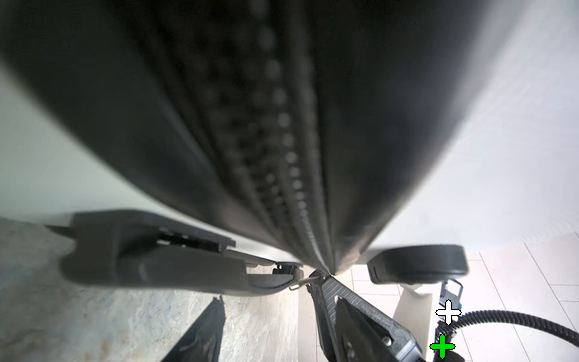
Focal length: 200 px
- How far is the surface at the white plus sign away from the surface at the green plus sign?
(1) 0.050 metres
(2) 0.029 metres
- 2
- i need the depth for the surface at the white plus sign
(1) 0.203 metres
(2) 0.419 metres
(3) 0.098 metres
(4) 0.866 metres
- 1
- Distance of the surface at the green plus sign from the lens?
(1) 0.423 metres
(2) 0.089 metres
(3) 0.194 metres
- 3
